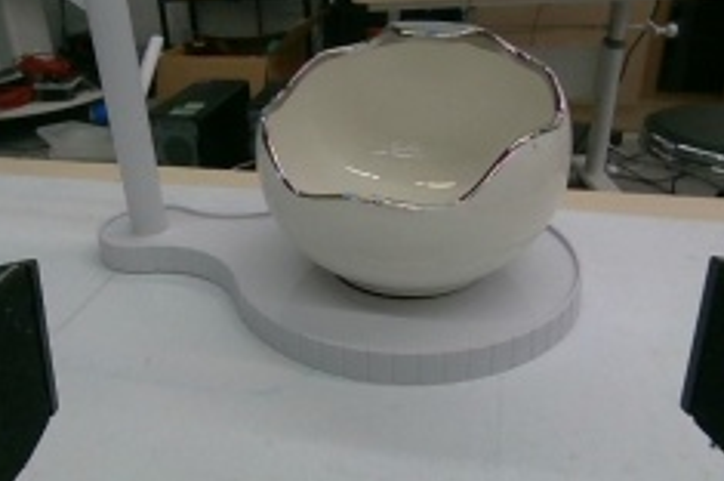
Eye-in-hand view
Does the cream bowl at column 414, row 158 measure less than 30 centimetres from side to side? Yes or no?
yes

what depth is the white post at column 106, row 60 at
approximately 33 centimetres

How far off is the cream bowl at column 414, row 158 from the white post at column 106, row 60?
approximately 16 centimetres

